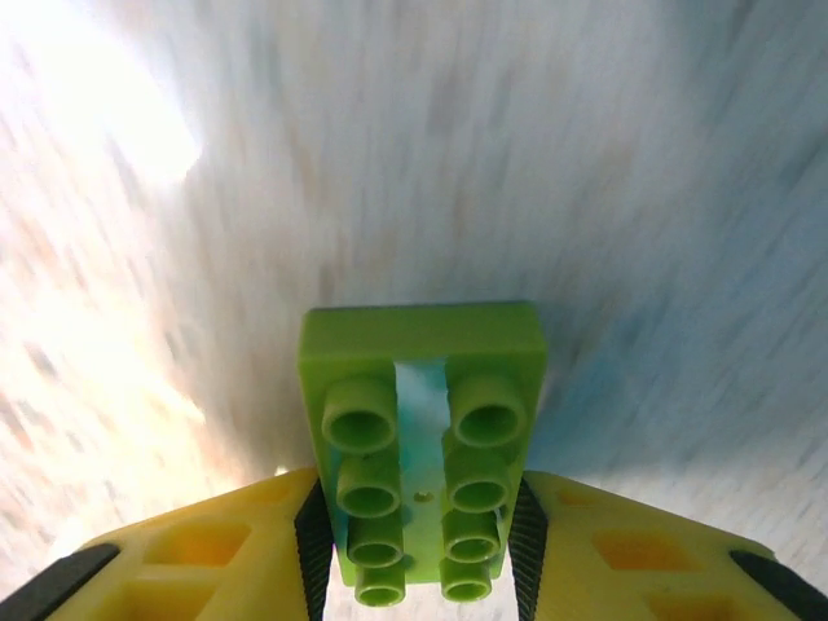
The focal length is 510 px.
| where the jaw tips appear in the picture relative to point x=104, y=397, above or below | Below |
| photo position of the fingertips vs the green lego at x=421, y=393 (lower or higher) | Lower |
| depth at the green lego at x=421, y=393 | 6.5 cm |
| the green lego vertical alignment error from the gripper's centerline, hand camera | Up 3.4 cm |
